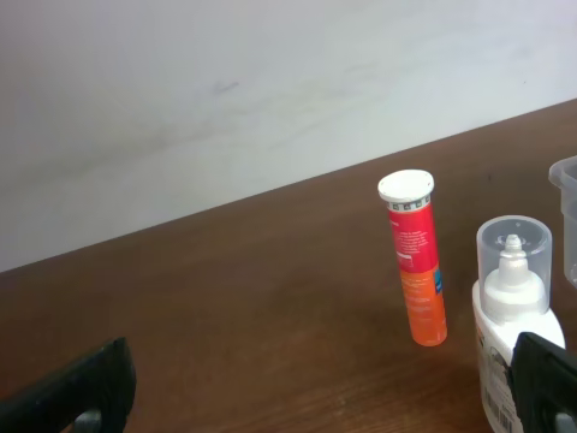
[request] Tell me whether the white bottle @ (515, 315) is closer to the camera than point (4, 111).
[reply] yes
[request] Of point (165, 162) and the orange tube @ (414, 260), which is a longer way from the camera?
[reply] point (165, 162)
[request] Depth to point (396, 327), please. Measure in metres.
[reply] 0.319 m
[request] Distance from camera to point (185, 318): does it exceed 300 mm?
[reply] yes
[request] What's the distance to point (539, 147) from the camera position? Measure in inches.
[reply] 19.7 in
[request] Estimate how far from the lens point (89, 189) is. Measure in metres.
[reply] 0.616 m
